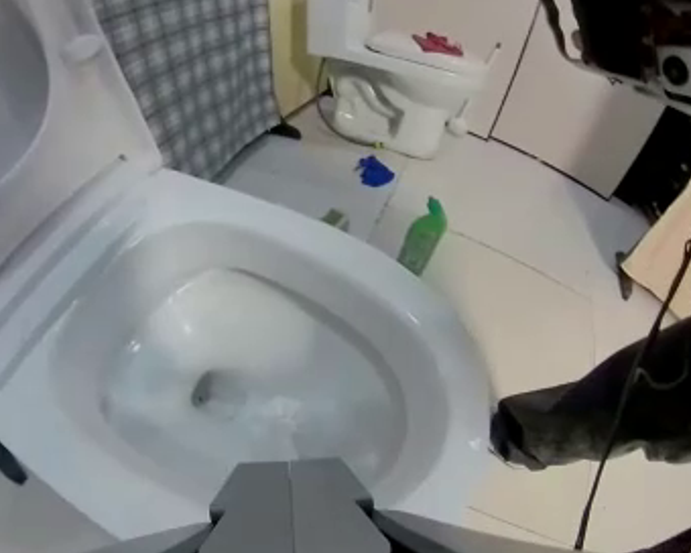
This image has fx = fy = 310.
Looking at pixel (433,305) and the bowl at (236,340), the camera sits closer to pixel (433,305).
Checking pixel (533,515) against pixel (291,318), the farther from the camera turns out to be pixel (533,515).
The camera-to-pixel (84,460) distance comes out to 14.6 centimeters.
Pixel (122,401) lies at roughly 28.6 centimeters from the camera.
